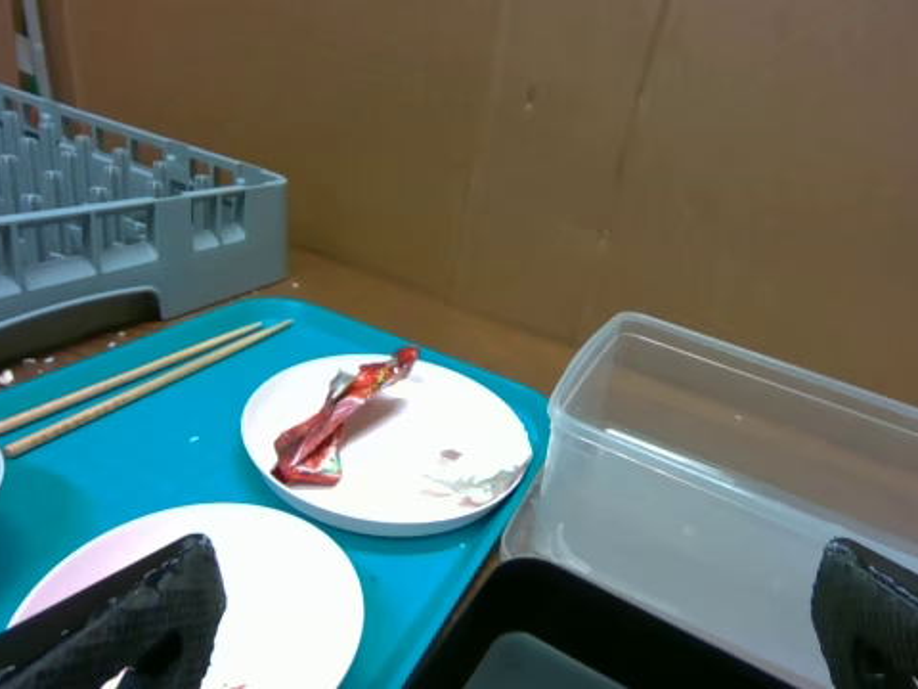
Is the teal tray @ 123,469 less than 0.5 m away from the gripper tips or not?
yes
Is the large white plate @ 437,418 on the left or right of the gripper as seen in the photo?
left
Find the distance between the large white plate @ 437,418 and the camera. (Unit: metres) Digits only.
0.458
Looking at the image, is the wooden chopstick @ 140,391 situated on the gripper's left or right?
left
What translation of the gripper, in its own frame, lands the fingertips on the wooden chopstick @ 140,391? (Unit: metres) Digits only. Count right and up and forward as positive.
-0.251, -0.129, 0.286
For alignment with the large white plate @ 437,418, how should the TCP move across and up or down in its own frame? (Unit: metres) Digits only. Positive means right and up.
-0.060, -0.170
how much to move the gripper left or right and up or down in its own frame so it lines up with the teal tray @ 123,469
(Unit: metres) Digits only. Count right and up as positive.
-0.224, -0.140
